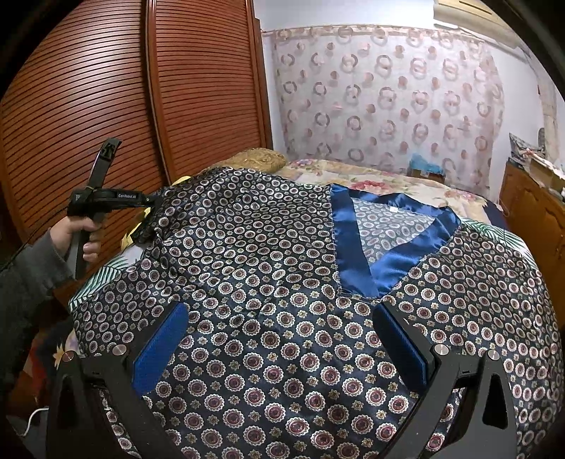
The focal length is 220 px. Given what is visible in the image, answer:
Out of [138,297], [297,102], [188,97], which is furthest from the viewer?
[297,102]

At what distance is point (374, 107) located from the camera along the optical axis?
158.1 centimetres

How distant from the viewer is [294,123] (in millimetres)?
1987

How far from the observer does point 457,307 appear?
0.171 m

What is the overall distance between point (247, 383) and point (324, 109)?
2148 millimetres

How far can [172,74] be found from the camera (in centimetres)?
66.3

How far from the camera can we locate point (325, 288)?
8.13 inches

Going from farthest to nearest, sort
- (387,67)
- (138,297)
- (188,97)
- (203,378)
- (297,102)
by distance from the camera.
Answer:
(297,102), (387,67), (188,97), (138,297), (203,378)

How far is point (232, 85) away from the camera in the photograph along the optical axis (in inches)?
38.05

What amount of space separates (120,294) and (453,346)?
0.360 meters

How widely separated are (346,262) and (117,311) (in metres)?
0.270

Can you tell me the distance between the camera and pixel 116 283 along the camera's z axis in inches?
8.80

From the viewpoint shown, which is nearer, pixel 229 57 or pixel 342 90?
pixel 229 57

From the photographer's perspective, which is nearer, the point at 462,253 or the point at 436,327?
the point at 436,327

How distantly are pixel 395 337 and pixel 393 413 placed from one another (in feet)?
0.254

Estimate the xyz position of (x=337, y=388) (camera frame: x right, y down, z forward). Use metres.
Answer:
(0.036, 0.101, 0.130)

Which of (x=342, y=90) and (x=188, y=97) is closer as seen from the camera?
(x=188, y=97)

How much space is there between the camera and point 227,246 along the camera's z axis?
0.271m

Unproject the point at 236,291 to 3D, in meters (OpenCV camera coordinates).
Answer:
(-0.049, 0.049, 0.216)

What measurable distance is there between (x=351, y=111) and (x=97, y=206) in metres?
2.027

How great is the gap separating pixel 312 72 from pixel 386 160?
106.4cm

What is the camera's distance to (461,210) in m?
0.873

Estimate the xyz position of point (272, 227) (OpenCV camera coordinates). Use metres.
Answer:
(-0.016, -0.019, 0.294)
